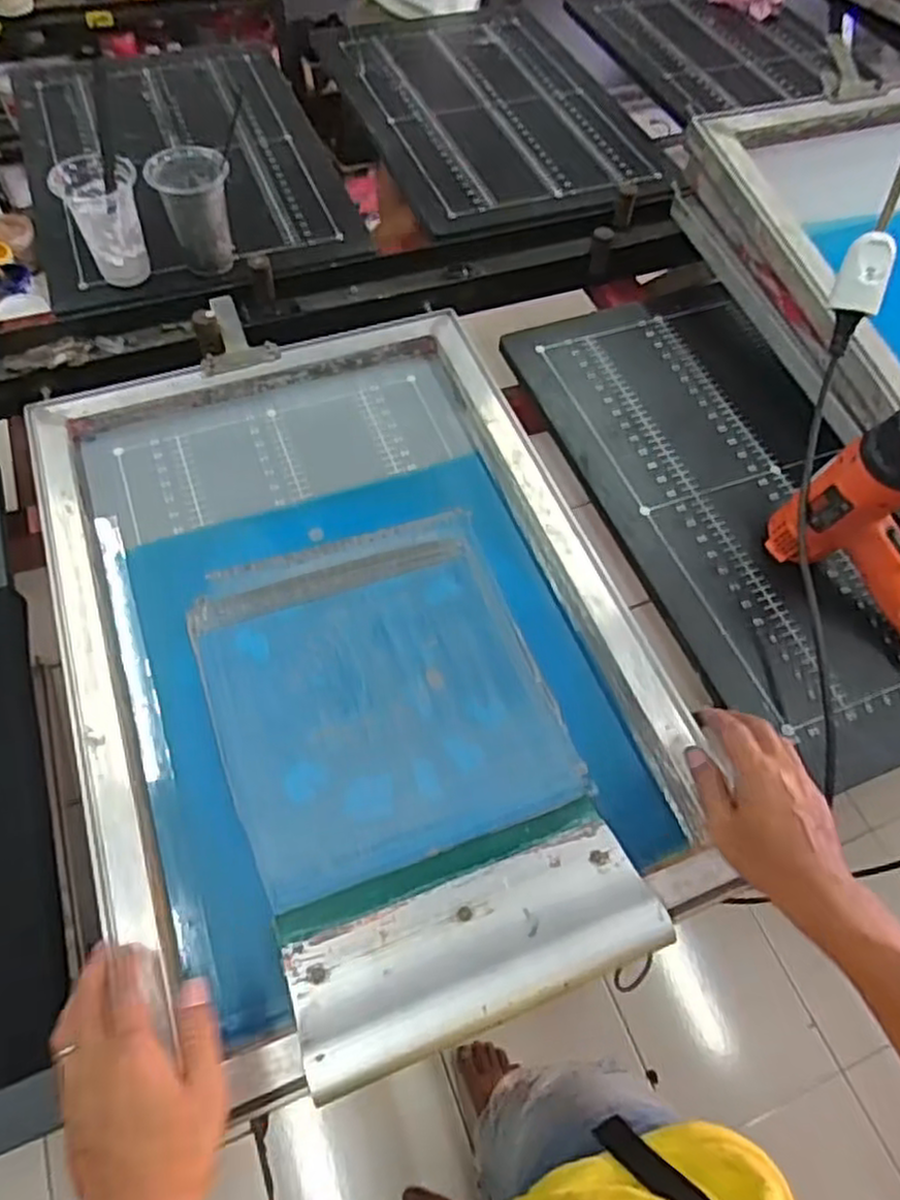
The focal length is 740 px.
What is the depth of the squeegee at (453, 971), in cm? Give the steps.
Edge pixels: (295, 1031), (643, 878)
Physical size ≈ 26.3 cm
Apparent size = √((643 - 295)² + (1031 - 878)²) = 380 px
Distance from the camera = focal length × physical size / apparent size = 740 × 26.3 / 380 = 51.2 cm
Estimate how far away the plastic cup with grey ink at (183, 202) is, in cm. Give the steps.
Edge pixels: (188, 145), (197, 274)
Physical size ≈ 15.3 cm
Apparent size = √((197 - 188)² + (274 - 145)²) = 129 px
Distance from the camera = focal length × physical size / apparent size = 740 × 15.3 / 129 = 87.8 cm
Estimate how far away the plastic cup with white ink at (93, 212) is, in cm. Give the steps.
Edge pixels: (69, 157), (145, 283)
Physical size ≈ 16.9 cm
Apparent size = √((145 - 69)² + (283 - 157)²) = 147 px
Distance from the camera = focal length × physical size / apparent size = 740 × 16.9 / 147 = 85.1 cm
